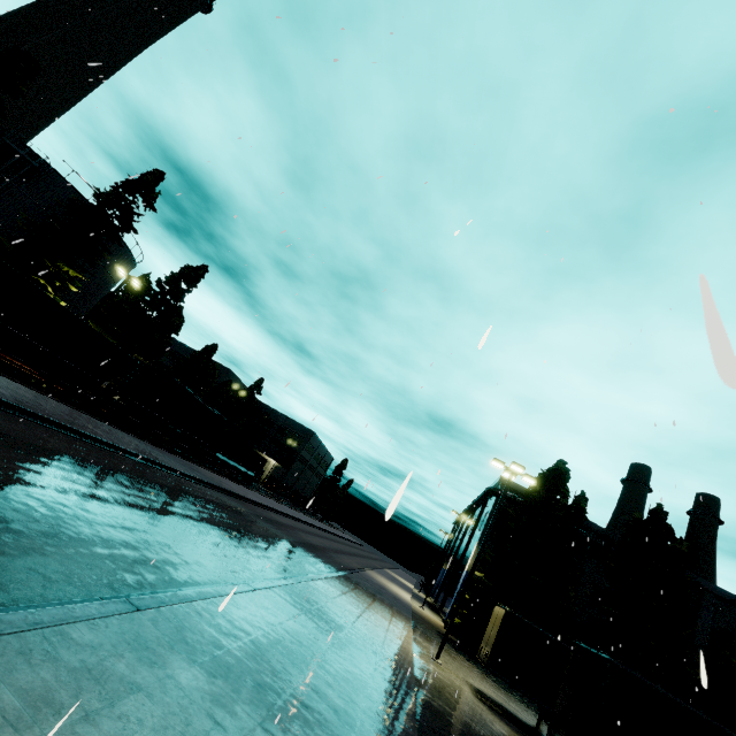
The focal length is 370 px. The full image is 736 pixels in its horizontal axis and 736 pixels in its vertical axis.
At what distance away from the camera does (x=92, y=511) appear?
30.9 ft

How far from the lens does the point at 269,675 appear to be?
6.42 m

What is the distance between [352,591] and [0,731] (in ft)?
63.8

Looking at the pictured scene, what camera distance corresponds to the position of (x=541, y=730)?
648 inches

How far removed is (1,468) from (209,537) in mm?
7212

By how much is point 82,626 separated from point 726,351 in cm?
685

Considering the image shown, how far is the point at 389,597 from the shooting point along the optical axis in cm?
2756

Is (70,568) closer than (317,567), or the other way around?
(70,568)

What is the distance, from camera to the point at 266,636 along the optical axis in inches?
309

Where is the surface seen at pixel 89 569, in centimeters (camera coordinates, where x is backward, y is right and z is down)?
(-671, -509, 368)

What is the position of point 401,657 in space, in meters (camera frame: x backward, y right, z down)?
(-13.12, 1.21, 10.32)

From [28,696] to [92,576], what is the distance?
3.65m

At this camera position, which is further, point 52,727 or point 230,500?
point 230,500

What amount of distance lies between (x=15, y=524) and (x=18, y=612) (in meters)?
3.28

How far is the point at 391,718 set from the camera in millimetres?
7785

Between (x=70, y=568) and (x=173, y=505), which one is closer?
(x=70, y=568)

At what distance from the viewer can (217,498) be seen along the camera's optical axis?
80.8 feet

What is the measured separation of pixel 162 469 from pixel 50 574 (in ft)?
57.1

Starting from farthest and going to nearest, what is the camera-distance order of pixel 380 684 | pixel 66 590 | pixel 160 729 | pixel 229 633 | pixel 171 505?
1. pixel 171 505
2. pixel 380 684
3. pixel 229 633
4. pixel 66 590
5. pixel 160 729

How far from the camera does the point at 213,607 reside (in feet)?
25.0

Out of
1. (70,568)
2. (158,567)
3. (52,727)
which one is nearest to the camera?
(52,727)

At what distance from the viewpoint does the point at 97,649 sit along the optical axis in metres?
4.53

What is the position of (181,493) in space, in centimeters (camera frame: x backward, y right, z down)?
(-1853, -941, 634)
